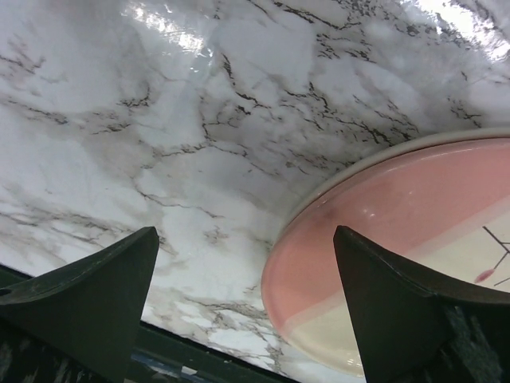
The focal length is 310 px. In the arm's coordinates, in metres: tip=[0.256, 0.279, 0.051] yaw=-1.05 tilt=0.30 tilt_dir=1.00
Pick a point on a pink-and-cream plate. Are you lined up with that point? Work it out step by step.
Pink-and-cream plate: pixel (429, 199)
Spot straight below the gripper: (255, 191)
Error right in the image ≈ 0.084 m
Error up in the image ≈ 0.018 m, after correcting for the viewing angle (in raw pixels, the point is below the landing spot)
Image right, in the arm's axes = (cos(yaw), sin(yaw)) = (cos(-1.05), sin(-1.05)) = (0.498, -0.867)
Image up, in the arm's axes = (-sin(yaw), cos(yaw)) = (0.867, 0.498)
Move = error right × image right + error up × image up = 0.084 × (0.498, -0.867) + 0.018 × (0.867, 0.498) = (0.057, -0.064) m
New position = tip + move = (0.256, 0.279) + (0.057, -0.064) = (0.313, 0.215) m
Length of the move = √(0.057² + (-0.064)²) = 0.086 m
Lined up (within 0.02 m)? 0.086 ≥ 0.02, so no
